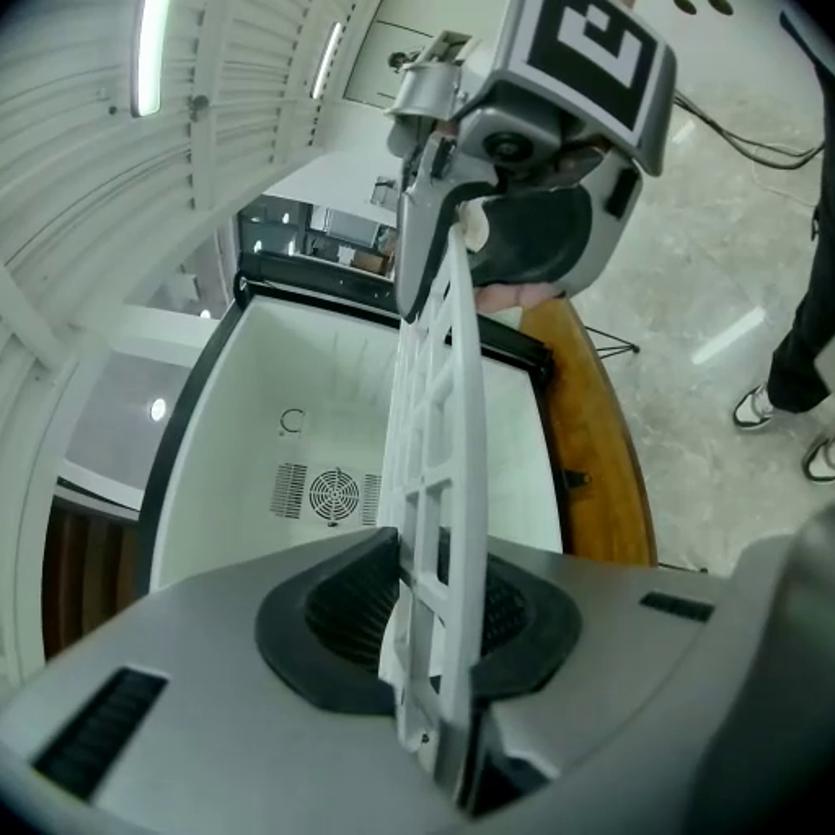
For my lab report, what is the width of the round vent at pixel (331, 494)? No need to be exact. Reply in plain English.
Just about 84 mm.
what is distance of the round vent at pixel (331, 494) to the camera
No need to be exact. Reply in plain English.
399 mm from the camera.
